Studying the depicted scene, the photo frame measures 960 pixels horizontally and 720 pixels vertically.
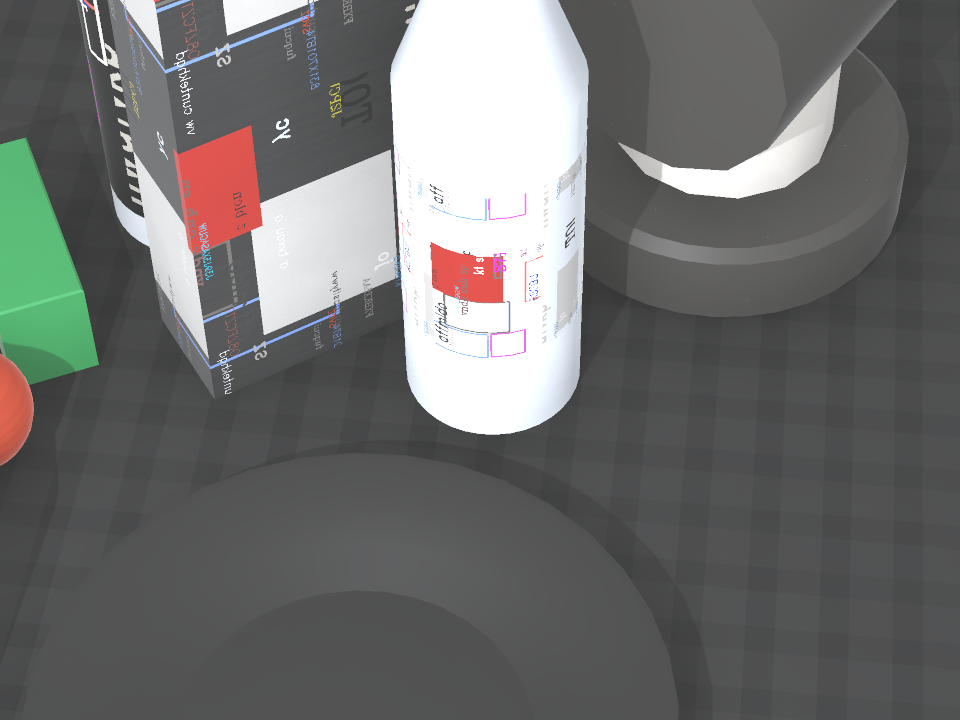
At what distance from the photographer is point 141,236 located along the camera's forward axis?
34.64 inches

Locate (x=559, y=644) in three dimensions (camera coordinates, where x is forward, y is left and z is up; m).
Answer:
(0.757, -0.025, -0.088)

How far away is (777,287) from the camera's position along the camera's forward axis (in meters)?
0.84

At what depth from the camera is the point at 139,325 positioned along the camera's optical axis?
2.813ft

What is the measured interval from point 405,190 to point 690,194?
132 millimetres

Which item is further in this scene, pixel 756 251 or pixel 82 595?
pixel 756 251

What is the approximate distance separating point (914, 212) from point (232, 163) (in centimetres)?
26.8

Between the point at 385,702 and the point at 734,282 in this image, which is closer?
the point at 385,702

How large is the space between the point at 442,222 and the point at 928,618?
0.20 metres

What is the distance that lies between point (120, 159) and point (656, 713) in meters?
0.28

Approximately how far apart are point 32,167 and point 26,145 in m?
0.01

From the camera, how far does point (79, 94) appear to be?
3.062 ft

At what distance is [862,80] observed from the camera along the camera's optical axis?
2.895ft

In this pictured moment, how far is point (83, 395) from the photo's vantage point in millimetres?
837

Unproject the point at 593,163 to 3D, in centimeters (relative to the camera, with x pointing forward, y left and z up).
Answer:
(85.7, -4.0, 6.9)

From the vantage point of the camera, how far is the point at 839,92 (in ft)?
2.88

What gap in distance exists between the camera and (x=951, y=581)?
2.568ft

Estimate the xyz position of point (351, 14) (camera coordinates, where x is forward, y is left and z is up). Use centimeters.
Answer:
(74.1, 3.9, 10.5)

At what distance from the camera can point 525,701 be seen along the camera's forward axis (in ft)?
2.46

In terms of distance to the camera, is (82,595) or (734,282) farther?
(734,282)

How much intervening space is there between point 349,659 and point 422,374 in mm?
107
